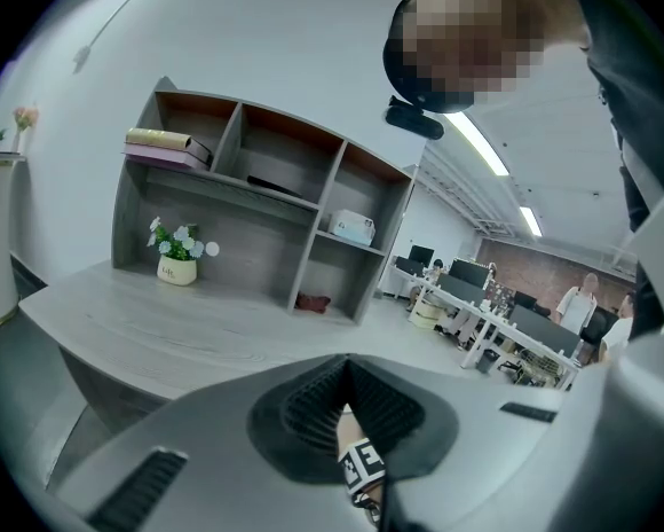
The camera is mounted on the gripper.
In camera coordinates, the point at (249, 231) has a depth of 530mm.
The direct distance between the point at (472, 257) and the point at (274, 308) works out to 5681mm.
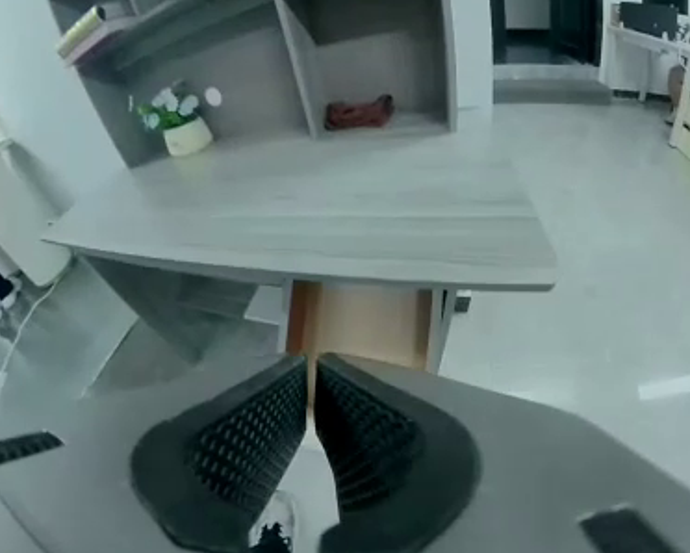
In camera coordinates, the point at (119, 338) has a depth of 775mm.
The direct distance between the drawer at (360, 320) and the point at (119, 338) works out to 865mm.
